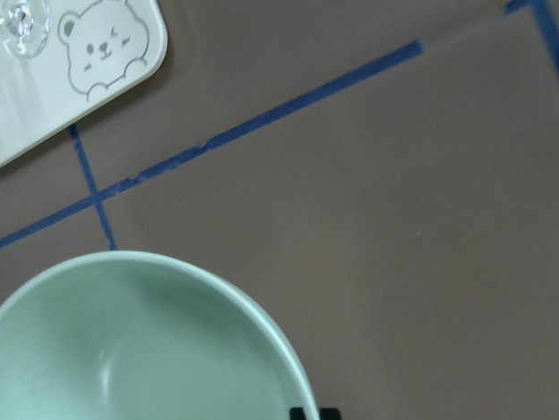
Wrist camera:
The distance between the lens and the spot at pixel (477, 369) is 11.6 inches.
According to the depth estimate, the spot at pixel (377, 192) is 12.1 inches from the camera.
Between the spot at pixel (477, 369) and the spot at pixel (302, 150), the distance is 8.0 inches.
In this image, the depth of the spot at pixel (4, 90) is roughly 17.5 inches.
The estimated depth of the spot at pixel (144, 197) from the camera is 15.3 inches.
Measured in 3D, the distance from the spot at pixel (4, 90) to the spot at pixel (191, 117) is 9.4 inches.
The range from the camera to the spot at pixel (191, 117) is 14.2 inches.
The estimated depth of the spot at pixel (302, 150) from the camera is 12.9 inches.
